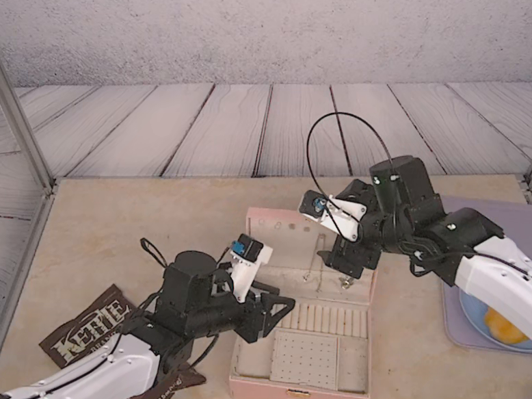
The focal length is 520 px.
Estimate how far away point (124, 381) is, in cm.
56.6
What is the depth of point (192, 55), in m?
1.035
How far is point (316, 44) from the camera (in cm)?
101.5
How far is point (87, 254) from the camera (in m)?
1.102
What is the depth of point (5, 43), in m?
1.002
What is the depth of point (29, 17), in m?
0.966
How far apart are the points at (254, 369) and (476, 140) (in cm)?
73.8
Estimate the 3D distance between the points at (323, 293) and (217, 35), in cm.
53.3
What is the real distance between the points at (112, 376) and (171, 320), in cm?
13.4
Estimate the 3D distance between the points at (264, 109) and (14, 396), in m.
0.793
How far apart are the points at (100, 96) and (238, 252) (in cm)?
57.1
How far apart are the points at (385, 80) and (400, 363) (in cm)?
56.6
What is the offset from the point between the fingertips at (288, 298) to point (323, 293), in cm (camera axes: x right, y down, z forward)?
7.0, 1.0, 11.5
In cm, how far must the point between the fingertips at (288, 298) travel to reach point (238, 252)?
14.1
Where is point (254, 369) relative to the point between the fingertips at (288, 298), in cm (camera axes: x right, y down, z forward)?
-5.5, 12.9, 5.6
